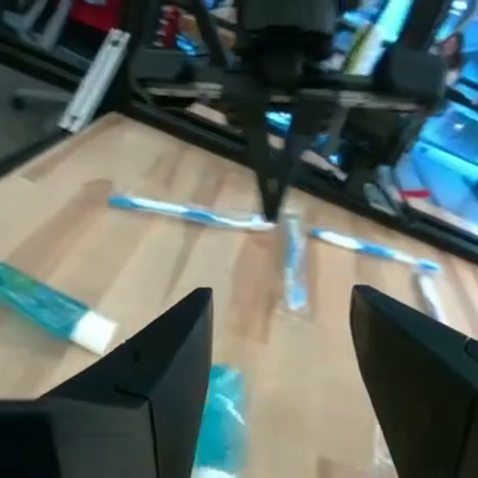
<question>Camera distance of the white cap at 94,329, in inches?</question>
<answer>10.9 inches</answer>
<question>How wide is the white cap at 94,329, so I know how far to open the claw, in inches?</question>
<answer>0.9 inches</answer>
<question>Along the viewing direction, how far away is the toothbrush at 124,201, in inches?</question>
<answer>16.9 inches</answer>
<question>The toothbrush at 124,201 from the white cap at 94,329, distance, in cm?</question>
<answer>18.2 centimeters</answer>
